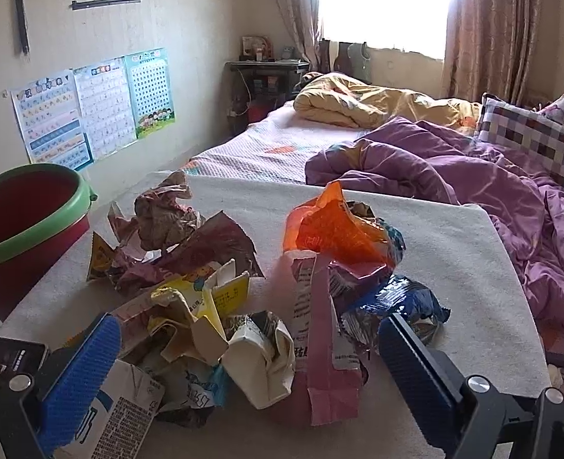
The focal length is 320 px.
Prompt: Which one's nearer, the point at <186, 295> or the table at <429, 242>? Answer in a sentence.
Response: In this photo, of the point at <186, 295> and the table at <429, 242>, the one closer to the camera is the point at <186, 295>.

